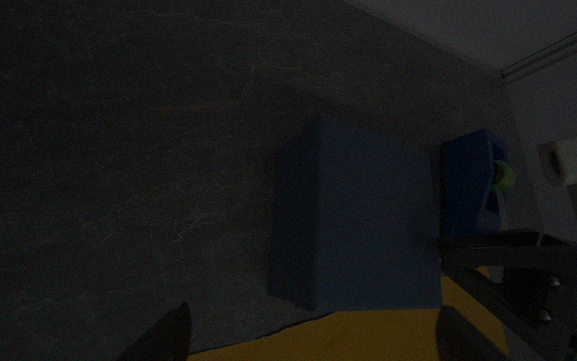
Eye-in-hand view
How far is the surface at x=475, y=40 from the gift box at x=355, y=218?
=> 53.0 cm.
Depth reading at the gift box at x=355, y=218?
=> 20.7 cm.
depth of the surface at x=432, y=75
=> 44.7 cm.
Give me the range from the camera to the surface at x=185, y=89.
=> 24.4 cm.
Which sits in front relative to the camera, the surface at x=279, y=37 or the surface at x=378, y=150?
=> The surface at x=378, y=150.
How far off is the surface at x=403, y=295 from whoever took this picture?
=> 21.2 cm.
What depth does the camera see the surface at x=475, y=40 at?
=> 51.8 cm.
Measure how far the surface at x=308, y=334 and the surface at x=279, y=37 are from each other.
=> 28.1 cm.
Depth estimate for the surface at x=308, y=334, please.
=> 25.0 cm.
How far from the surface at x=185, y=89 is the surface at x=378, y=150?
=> 17.3 cm.
